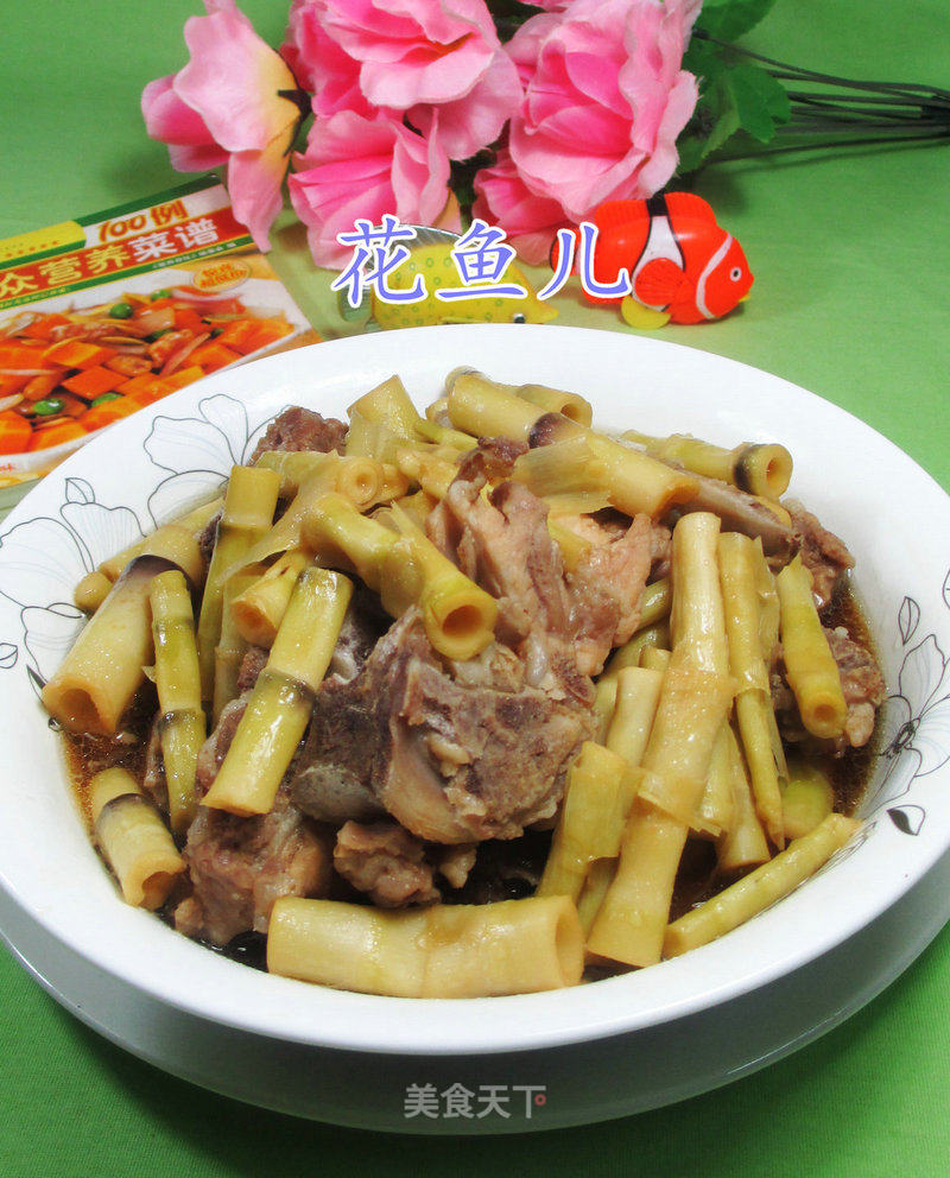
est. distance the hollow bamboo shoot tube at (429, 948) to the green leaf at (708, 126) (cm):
36.4
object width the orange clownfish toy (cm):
5.6
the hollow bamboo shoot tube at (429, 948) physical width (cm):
1.7
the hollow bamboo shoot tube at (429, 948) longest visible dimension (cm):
6.0
